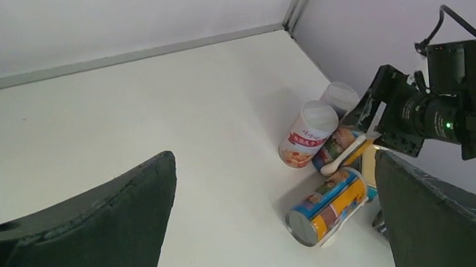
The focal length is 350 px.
Relative to the hand, does the white-red can located at (316, 122) fall on the left or right?
Answer: Right.
Estimate the camera's range to the tall can located at (324, 210).
Answer: 538 mm.
What is the forward (approach-axis) distance from the jaw tips to the white-red can located at (316, 122)?
Answer: 275 mm.
How far do I shift left or right to line up with the tall can located at (324, 210)?
Answer: Right by 72 mm.
